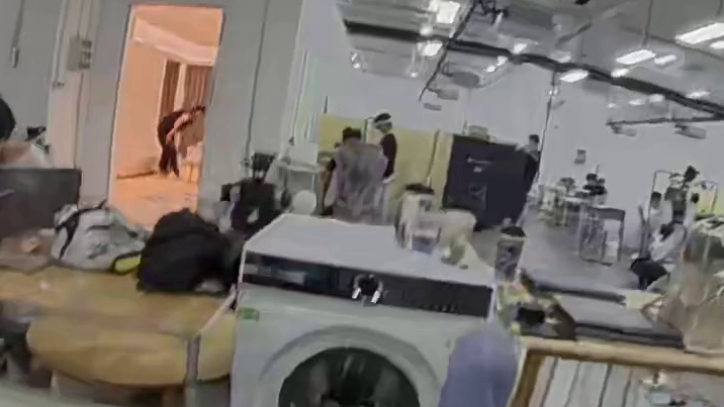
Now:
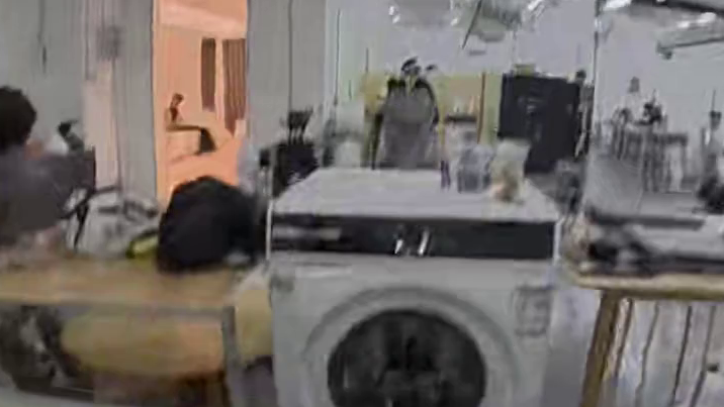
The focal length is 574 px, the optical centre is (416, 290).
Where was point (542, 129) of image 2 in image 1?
[487, 190]
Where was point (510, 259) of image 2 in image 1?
[451, 314]
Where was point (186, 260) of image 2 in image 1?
[163, 283]
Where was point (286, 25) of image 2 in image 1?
[254, 62]
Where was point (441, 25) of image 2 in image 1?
[400, 77]
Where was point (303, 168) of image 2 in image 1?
[264, 207]
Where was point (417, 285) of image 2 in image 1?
[368, 328]
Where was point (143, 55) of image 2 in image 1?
[111, 69]
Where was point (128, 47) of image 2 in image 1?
[99, 60]
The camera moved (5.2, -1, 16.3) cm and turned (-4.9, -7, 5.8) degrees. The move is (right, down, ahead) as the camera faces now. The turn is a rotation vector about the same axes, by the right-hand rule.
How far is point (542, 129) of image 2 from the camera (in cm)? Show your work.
In image 1: (487, 190)
Lens distortion: small
Corrected for the turn = (487, 190) rotated by (4.9, 7, -5.8) degrees = (548, 125)
Disparity in x = 548 - 542 = 6 px, too small to triangulate
Depth ≈ 725.5 cm
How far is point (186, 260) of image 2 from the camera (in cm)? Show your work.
In image 1: (163, 283)
Lens distortion: too large to triangulate
Depth ≈ 107.5 cm
